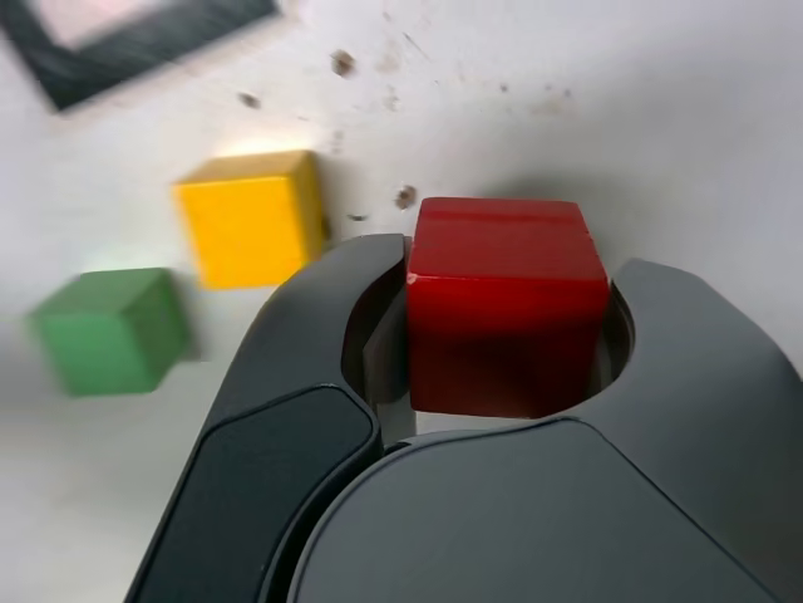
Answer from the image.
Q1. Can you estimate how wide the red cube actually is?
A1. Probably around 3.8 cm.

